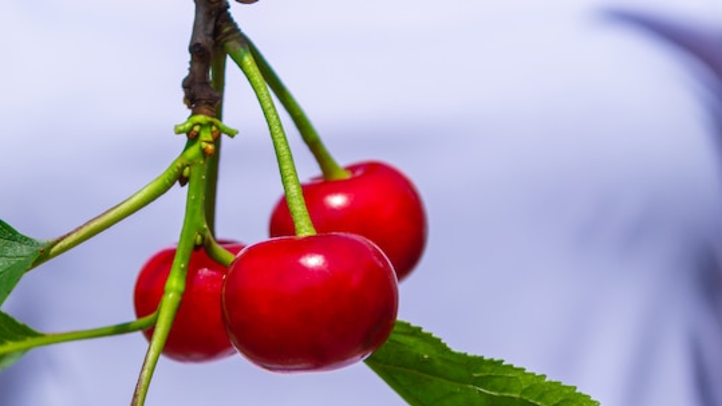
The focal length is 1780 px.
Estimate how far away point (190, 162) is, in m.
0.24
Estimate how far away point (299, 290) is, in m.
0.22
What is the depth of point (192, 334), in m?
0.26
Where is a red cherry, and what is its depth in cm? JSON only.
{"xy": [310, 302], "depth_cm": 22.2}
